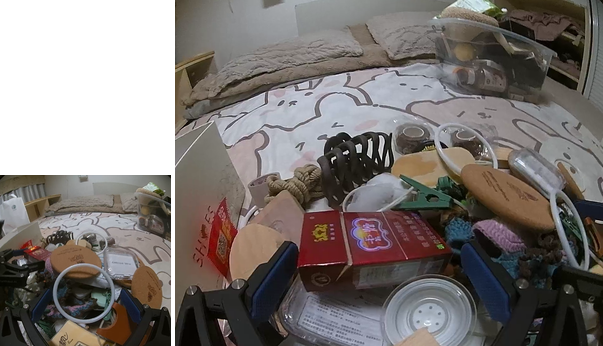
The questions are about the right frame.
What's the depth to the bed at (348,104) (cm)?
~39.3 cm
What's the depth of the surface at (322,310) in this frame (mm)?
~87 mm
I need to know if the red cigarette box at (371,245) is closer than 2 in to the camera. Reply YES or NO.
NO
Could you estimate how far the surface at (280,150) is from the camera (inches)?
~11.3 in
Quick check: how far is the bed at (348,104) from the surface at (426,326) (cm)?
~40.4 cm
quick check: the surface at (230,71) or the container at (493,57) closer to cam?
the container at (493,57)
